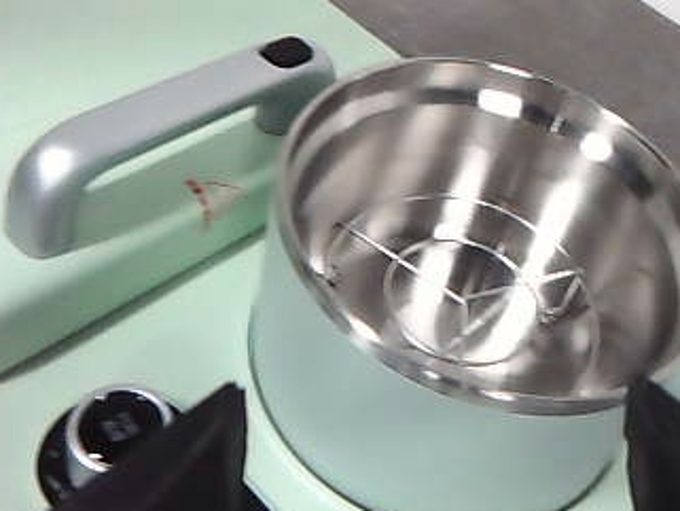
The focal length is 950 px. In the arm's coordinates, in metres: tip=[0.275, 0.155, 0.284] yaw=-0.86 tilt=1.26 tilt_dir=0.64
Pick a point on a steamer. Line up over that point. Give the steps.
Steamer: pixel (481, 293)
Spot straight below the gripper: below the image
Gap right in the image ~ 0.054 m
Gap up in the image ~ 0.187 m
Image right, in the arm's axes = (cos(yaw), sin(yaw)) = (cos(-0.86), sin(-0.86)) = (0.652, -0.758)
Image up, in the arm's axes = (-sin(yaw), cos(yaw)) = (0.758, 0.652)
Move = gap right * image right + gap up * image up = 0.054 * (0.652, -0.758) + 0.187 * (0.758, 0.652) = (0.177, 0.081) m
Target = tip + move = (0.275, 0.155) + (0.177, 0.081) = (0.452, 0.236) m
Distance to move = sqrt(0.177**2 + 0.081**2) = 0.195 m
Lined up to begin with (within 0.02 m)? 0.195 >= 0.02, so no
